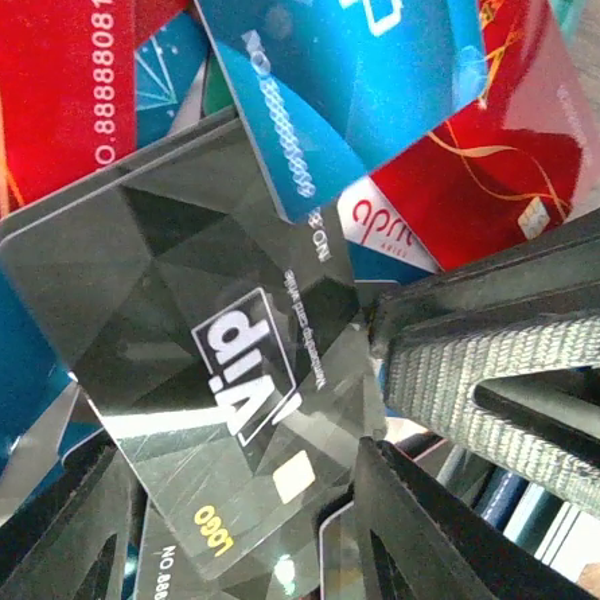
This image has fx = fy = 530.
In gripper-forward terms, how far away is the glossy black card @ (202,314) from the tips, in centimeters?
Roughly 0.7 cm.
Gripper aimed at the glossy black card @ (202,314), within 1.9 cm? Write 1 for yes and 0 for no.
0
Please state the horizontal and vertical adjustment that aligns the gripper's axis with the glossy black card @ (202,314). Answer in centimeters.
Left by 0.7 cm, up by 2.9 cm.
